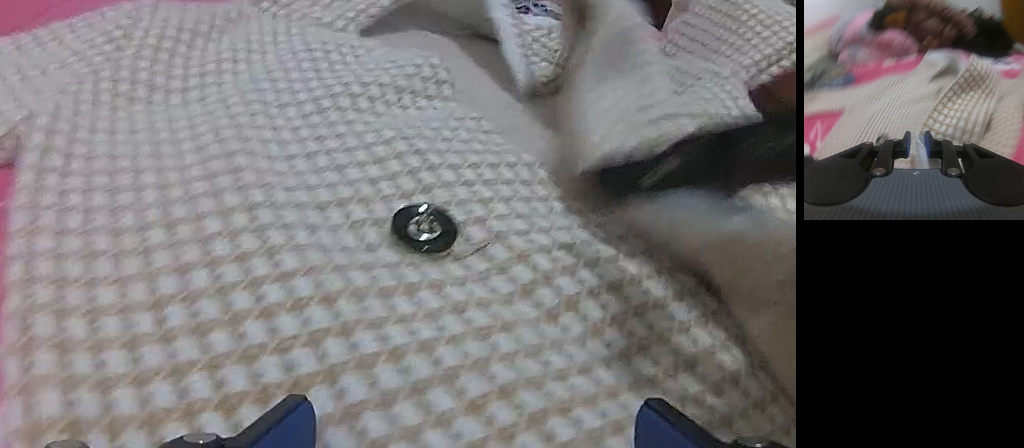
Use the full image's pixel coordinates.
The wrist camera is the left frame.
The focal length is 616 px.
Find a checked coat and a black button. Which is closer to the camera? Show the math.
Checked coat: at (273, 228), depth ≈ 22.4 cm
Black button: at (423, 228), depth ≈ 25.1 cm
Depths: 22.4 < 25.1
Answer: checked coat
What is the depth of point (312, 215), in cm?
24.1
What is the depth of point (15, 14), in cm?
35.2
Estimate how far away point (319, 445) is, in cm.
15.2
